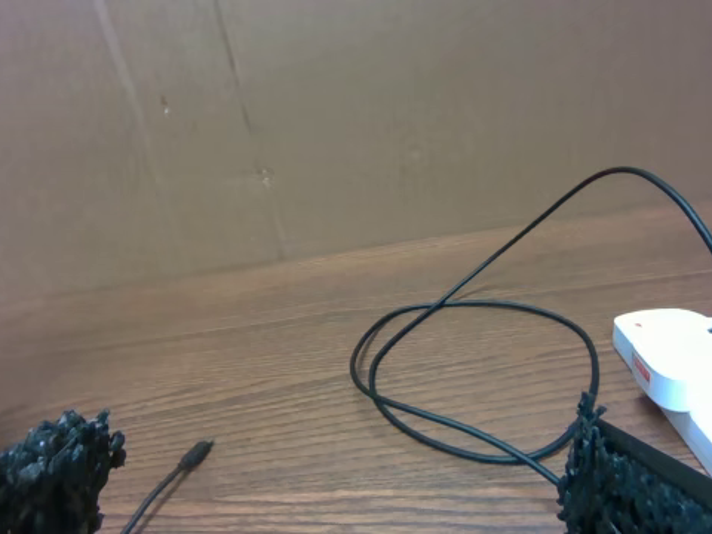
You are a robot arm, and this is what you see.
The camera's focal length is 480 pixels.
pixel x=106, y=316 vs pixel x=5, y=304 farther: Pixel x=5, y=304.
pixel x=172, y=217 vs pixel x=113, y=502 farther: Pixel x=172, y=217.
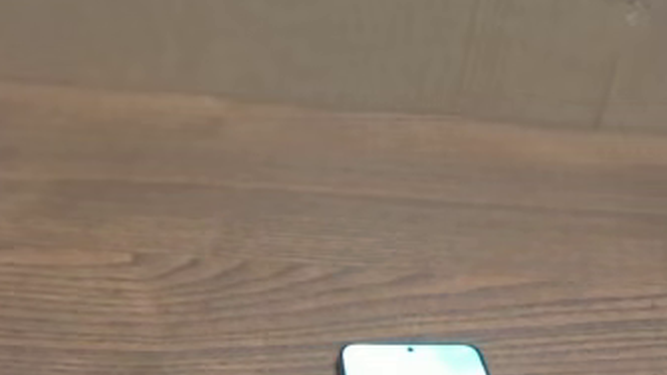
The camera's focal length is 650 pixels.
pixel x=46, y=24 vs pixel x=225, y=292 farther: Pixel x=46, y=24.
pixel x=315, y=208 vs pixel x=343, y=322 farther: Pixel x=315, y=208.
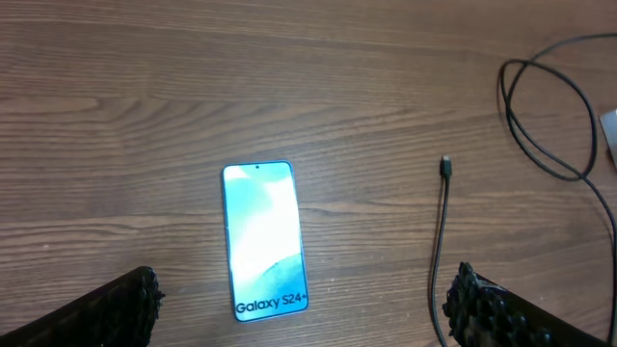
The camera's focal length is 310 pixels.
pixel x=403, y=67 vs pixel x=263, y=216 farther: Pixel x=403, y=67.
pixel x=211, y=45 vs pixel x=201, y=269 farther: Pixel x=211, y=45.
